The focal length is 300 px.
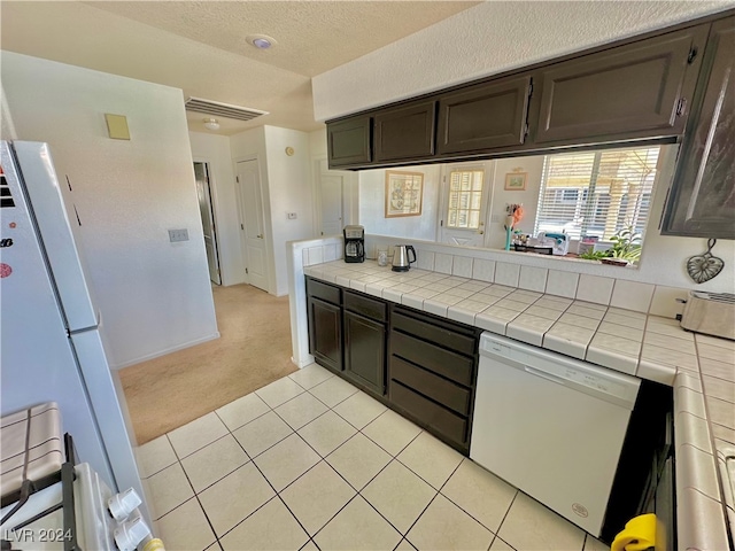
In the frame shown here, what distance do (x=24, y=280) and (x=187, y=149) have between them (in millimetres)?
2398

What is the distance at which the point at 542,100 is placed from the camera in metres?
1.45

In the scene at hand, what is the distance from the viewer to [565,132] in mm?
1406

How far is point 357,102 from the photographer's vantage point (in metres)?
2.18

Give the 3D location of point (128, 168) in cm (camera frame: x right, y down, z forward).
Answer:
(-201, -90, 252)

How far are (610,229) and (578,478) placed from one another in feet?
11.9

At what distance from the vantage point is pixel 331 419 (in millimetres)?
2096

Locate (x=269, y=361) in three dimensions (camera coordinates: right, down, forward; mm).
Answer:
(-925, 806, 2828)

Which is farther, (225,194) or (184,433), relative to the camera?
(225,194)

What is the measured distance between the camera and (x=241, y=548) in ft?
4.42

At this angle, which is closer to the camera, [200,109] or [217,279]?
[200,109]

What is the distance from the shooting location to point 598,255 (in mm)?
1880

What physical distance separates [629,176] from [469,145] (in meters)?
3.17

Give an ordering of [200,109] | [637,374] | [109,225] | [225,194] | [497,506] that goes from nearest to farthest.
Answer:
[637,374] → [497,506] → [109,225] → [200,109] → [225,194]

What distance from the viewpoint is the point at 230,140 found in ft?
15.0

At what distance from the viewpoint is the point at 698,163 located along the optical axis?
1.12m

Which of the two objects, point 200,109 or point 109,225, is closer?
point 109,225

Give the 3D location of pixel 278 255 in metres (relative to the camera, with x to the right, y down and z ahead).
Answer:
(-1.29, -0.29, 4.36)

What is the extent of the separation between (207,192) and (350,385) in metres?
3.85

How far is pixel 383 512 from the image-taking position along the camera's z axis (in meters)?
1.50

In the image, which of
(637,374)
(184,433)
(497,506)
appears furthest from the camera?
(184,433)

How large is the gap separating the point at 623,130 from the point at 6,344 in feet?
7.40

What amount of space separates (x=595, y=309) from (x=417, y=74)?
1.69m
